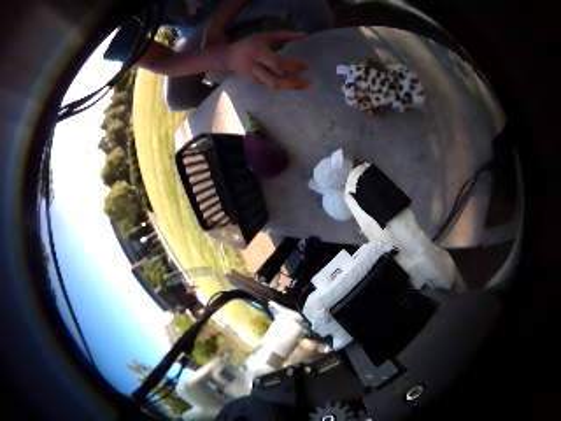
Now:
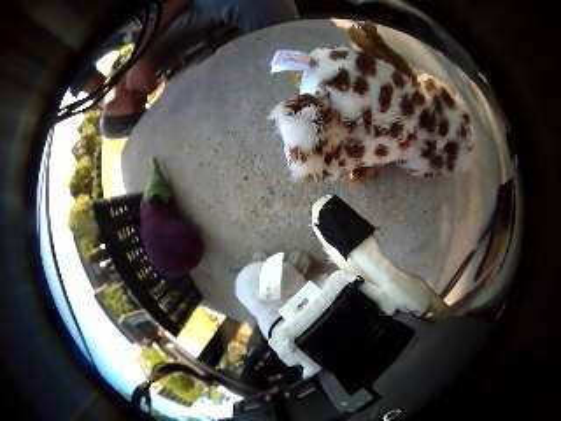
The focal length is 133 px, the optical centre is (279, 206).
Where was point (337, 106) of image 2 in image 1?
[358, 86]
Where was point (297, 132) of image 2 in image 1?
[348, 92]
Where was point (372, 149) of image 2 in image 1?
[373, 99]
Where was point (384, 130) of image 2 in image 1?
[375, 92]
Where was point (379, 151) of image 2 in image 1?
[376, 99]
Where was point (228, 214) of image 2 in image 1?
[307, 138]
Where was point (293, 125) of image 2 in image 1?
[347, 91]
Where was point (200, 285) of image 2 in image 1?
[272, 202]
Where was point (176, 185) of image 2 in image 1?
[267, 126]
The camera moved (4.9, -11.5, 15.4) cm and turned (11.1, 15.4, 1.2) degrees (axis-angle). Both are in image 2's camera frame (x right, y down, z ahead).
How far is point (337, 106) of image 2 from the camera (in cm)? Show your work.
In image 1: (358, 86)
Lens distortion: too large to triangulate
Estimated depth ≈ 4.9 cm
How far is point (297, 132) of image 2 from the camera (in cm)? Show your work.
In image 1: (348, 92)
Lens distortion: too large to triangulate
Estimated depth ≈ 5.2 cm
